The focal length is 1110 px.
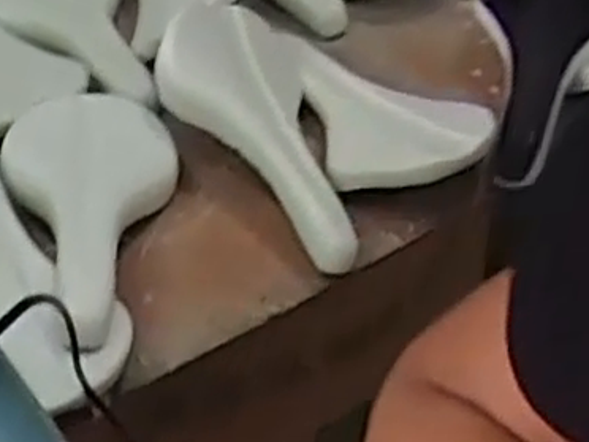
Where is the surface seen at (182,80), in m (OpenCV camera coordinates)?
(-0.092, -0.116, 0.917)

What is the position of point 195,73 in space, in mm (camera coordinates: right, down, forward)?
(-81, -121, 912)

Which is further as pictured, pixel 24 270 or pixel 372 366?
pixel 372 366

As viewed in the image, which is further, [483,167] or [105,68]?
[105,68]

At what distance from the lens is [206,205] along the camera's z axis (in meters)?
0.911

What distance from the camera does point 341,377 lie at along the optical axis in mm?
980

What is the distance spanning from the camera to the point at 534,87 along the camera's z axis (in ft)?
3.119

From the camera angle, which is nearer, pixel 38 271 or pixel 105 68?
pixel 38 271

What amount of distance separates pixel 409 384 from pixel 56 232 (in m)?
0.562

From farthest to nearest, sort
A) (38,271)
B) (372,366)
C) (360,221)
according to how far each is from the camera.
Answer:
(372,366) > (360,221) > (38,271)

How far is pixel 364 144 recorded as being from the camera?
0.914m

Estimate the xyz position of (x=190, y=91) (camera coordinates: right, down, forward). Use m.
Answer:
(-0.086, -0.107, 0.913)

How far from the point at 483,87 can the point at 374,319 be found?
0.879 feet

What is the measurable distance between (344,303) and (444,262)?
10.6 cm

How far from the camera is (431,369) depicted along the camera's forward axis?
35.6 centimetres

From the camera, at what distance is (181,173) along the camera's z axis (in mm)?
932

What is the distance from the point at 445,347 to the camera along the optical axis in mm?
356

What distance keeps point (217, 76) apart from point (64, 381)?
0.308m

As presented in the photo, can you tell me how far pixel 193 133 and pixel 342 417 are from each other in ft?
0.996

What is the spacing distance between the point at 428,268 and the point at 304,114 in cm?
17.1

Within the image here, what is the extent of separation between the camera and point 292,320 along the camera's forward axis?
2.842 feet

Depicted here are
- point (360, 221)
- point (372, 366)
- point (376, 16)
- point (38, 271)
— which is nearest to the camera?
point (38, 271)

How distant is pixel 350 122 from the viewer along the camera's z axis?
0.937m
